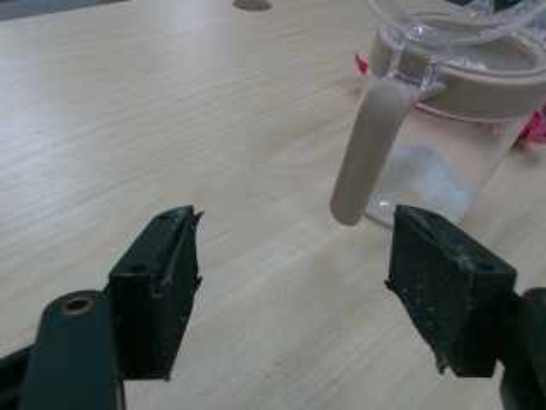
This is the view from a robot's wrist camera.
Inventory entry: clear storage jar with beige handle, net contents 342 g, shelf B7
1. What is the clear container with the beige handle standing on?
The light wood-grain tabletop.
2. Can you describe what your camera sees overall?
Your two black, worn gripper fingers reach over a light wood-grain tabletop. At the upper right stands a clear container with a beige handle and rim, its transparent lid raised, and something red shows behind it. A round hole is visible in the tabletop near the top edge.
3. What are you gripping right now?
Nothing; the gripper is open.
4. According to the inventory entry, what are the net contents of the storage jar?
The net contents are listed as 342 g.
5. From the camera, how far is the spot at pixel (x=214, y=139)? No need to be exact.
Roughly 25 centimeters from the viewpoint.
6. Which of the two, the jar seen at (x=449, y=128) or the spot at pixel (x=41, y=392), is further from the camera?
The more distant is the jar seen at (x=449, y=128).
